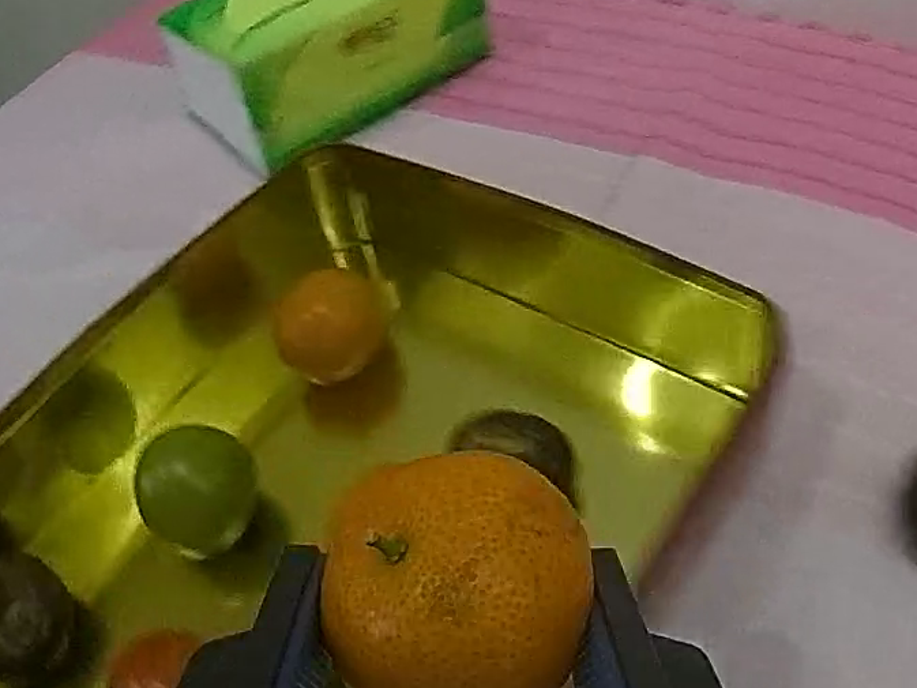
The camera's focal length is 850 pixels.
to bring the green tomato at (x=195, y=484) to the green tissue box at (x=293, y=53), closer to camera or farther from camera? farther
Is the 8 centimeters opening of the gripper too small for the green tomato at (x=195, y=484)? no
In camera terms, the target is the red tomato at (x=150, y=668): what left/right, up/down and forward/back move should the green tissue box at (x=293, y=53) make to get there? In cm, please. Positive means right and down and forward. -0.8, +20.9, -15.4
When the green tomato at (x=195, y=484) is moved to the green tissue box at (x=293, y=53), is the motion up or down in the image? up
For horizontal centring in the photo, must the green tomato at (x=195, y=484) travel left or right? right
